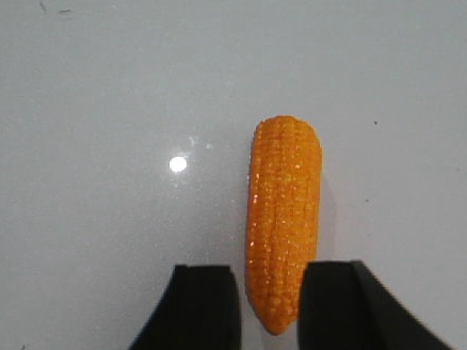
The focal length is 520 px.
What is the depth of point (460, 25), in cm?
42.9
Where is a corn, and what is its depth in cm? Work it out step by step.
Position in the image: (282, 228)
Edge pixels: (275, 334), (289, 117)
Apparent span = sqrt((289 - 275)**2 + (334 - 117)**2) = 217 px
Actual span ~ 13.2 cm
Distance from the camera = focal length * actual span / apparent span = 520 * 13.2 / 217 = 31.6 cm
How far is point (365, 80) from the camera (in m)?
0.402
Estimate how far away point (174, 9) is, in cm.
45.2
